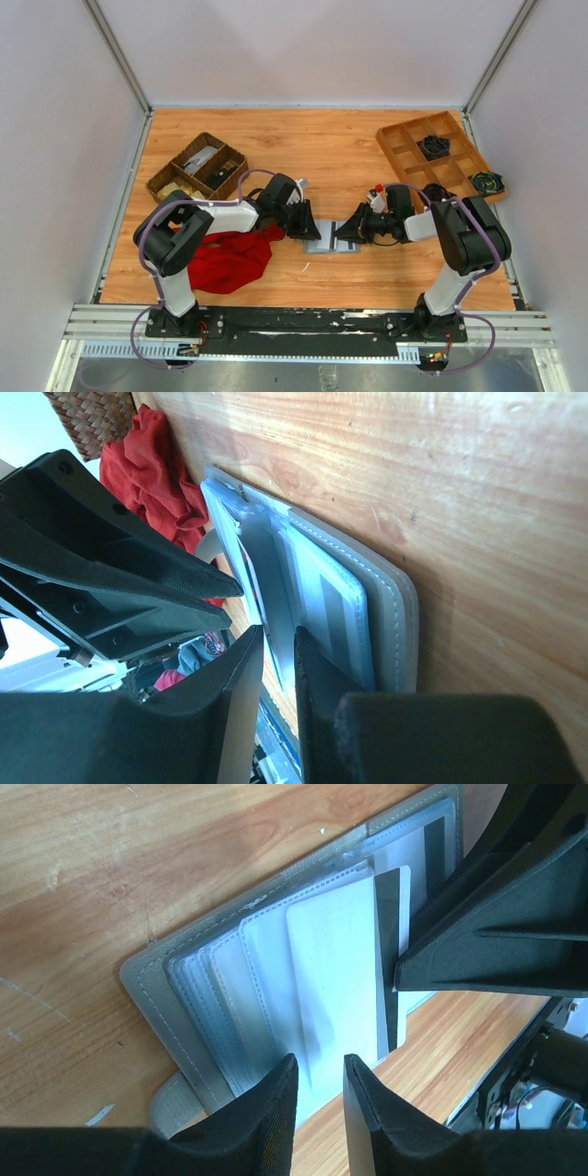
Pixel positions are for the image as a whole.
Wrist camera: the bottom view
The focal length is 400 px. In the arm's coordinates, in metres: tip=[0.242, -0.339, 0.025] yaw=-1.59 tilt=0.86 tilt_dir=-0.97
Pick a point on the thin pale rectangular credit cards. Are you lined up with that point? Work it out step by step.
Thin pale rectangular credit cards: pixel (332, 967)
Where the gripper would land if lowered straight down: (304, 1051)
Gap right in the picture ≈ 0.011 m
Gap up in the picture ≈ 0.031 m
Picture right, in the arm's axes = (cos(yaw), sin(yaw)) = (cos(-1.59), sin(-1.59)) = (-0.019, -1.000)
Picture up, in the arm's axes = (-sin(yaw), cos(yaw)) = (1.000, -0.019)
Move = gap right * picture right + gap up * picture up = 0.011 * (-0.019, -1.000) + 0.031 * (1.000, -0.019) = (0.031, -0.012) m
Target = tip + move = (0.242, -0.339) + (0.031, -0.012) = (0.273, -0.351) m
Distance to move = sqrt(0.031^2 + (-0.012)^2) = 0.033 m
Lined up (within 0.02 m)? 0.033 >= 0.02, so no
